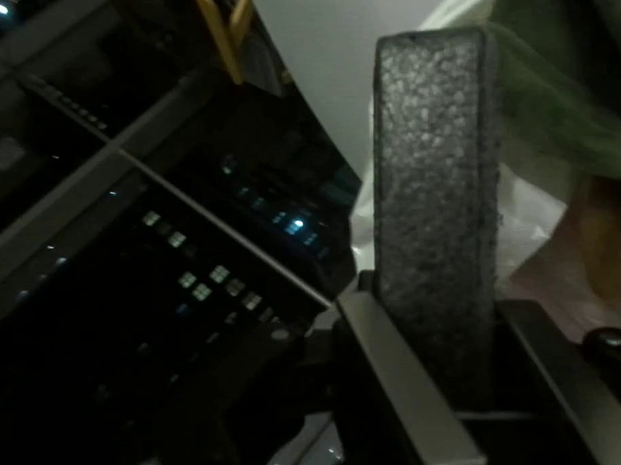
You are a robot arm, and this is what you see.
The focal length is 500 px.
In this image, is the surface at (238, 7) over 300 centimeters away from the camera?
no
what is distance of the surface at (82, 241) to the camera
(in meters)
about 2.437 meters
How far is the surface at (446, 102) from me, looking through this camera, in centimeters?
about 11.2 centimeters
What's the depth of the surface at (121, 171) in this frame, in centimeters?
about 248.1 centimeters
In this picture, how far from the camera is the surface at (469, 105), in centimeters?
about 11.0 centimeters
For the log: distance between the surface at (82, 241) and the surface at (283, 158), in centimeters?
about 109.2 centimeters
